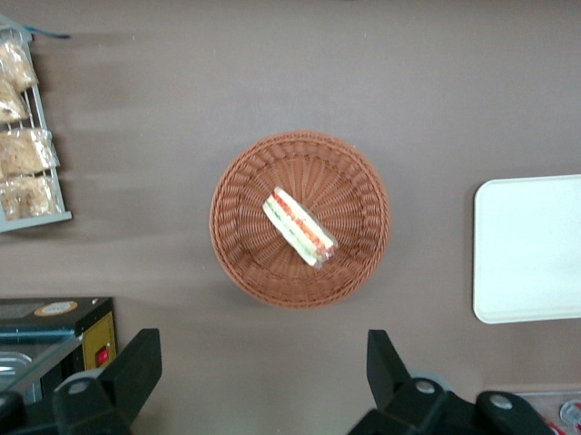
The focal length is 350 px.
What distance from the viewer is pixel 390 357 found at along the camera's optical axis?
12.1 centimetres

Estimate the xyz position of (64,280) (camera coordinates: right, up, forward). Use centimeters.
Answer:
(-41.7, -10.6, 63.7)

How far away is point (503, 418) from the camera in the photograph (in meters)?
0.089

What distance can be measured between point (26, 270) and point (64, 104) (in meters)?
0.305

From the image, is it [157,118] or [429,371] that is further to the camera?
[429,371]

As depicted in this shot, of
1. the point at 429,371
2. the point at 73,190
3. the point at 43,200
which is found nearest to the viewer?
the point at 43,200

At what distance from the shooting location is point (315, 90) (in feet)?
1.957

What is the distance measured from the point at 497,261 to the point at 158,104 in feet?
2.171

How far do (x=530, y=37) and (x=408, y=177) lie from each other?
0.305 meters

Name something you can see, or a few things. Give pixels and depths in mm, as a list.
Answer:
- sandwich [300,226]: 528 mm
- basket [238,262]: 600 mm
- bare tray [527,249]: 637 mm

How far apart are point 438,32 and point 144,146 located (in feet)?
1.750

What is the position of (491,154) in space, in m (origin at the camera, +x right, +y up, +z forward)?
(0.349, 0.119, 0.614)

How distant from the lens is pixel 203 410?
676 mm

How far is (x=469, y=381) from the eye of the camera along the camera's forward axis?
673 millimetres

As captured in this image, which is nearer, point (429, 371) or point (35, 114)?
point (35, 114)

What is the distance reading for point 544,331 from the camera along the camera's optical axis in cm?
66.1

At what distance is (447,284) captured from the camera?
2.121 ft

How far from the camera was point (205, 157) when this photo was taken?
2.000ft
